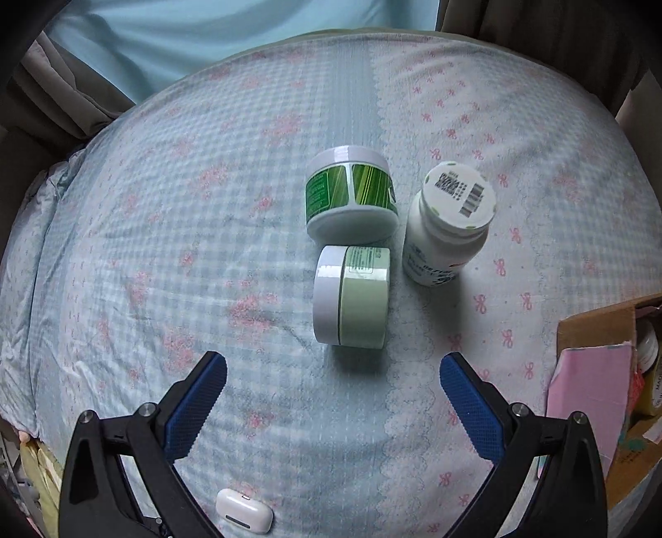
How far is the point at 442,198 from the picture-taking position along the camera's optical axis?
105mm

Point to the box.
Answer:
(596, 372)

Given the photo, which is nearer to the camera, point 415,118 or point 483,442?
point 483,442

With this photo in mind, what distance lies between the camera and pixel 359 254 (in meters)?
0.154

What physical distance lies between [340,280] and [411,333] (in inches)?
3.26

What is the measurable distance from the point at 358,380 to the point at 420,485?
114 mm

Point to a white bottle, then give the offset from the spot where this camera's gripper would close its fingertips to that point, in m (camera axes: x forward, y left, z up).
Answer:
(448, 225), offset (-0.026, -0.052, 0.062)

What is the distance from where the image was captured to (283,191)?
9.38 inches

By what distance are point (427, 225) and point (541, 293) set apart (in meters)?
0.156

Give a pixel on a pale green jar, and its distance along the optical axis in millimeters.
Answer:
[352,296], 144 millimeters

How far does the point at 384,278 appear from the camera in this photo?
14.3 cm

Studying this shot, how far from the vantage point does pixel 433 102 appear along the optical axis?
236mm

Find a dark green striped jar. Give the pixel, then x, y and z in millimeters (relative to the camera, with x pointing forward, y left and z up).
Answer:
(352, 194), at (156, -13, 57)

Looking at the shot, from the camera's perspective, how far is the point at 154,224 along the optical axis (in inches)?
10.31

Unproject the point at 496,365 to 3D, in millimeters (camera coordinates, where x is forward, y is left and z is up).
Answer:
(168, -135, -67)

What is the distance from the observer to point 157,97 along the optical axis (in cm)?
36.1

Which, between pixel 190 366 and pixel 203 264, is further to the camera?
pixel 203 264

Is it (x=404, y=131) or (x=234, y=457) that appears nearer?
(x=234, y=457)

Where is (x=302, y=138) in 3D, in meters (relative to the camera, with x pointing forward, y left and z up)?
(0.251, 0.033, 0.162)

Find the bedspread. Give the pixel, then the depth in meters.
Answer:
[206,248], 0.238 meters

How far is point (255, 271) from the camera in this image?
223mm

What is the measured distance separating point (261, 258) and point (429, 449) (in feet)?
0.727
